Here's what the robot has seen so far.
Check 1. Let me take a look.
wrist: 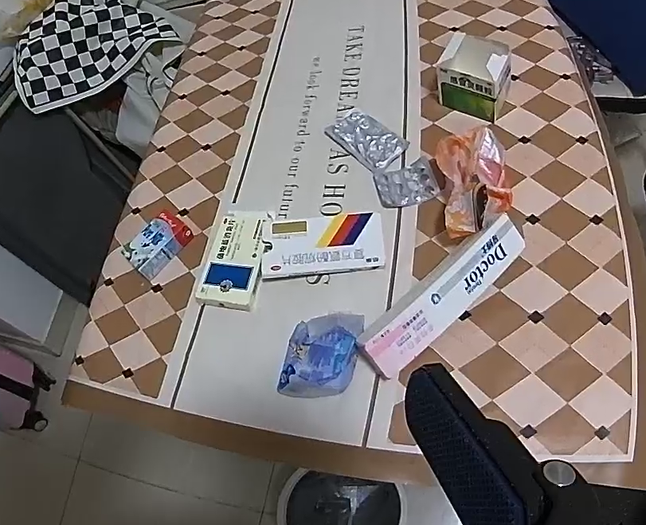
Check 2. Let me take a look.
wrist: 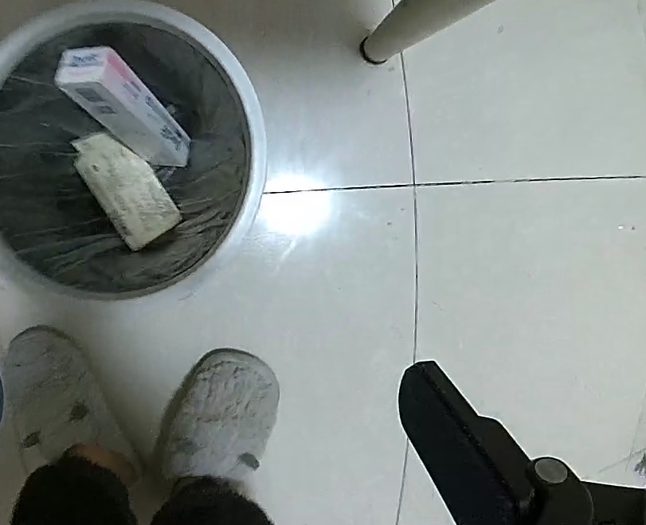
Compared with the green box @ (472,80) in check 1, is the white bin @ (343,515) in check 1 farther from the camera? Yep.
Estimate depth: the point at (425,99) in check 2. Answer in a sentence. The distance between the lens and the point at (425,99) in check 2 is 38.4 cm.
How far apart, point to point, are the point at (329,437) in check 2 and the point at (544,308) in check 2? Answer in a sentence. The real-world distance between the point at (329,437) in check 2 and the point at (544,308) in check 2 is approximately 23.4 cm.
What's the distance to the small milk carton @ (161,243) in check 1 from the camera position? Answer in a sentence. The small milk carton @ (161,243) in check 1 appears at a camera distance of 73.4 cm.
